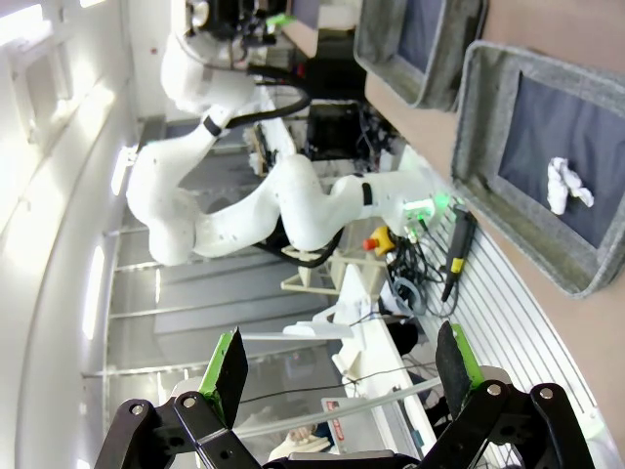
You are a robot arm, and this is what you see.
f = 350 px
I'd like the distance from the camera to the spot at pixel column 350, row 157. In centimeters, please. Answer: 291.2 centimeters.
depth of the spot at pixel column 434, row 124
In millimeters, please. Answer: 628 millimeters.
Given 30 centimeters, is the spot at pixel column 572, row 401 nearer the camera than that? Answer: No.
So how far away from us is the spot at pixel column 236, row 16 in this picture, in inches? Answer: 17.9 inches.
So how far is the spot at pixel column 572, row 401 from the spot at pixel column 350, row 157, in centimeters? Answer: 264.8 centimeters.
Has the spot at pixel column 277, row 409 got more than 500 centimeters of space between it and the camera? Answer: No.
